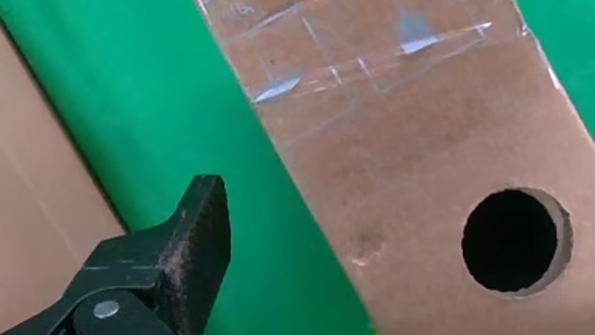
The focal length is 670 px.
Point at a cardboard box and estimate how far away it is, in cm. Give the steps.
Position in the image: (443, 162)
Endpoints: (319, 223), (561, 88)
Apparent size = √((561 − 319)² + (223 − 88)²) = 277 px
Physical size ≈ 6.3 cm
Distance = focal length × physical size / apparent size = 670 × 6.3 / 277 = 15.2 cm
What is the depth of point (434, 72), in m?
0.153
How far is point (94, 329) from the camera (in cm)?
10.0
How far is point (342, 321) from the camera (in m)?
0.371
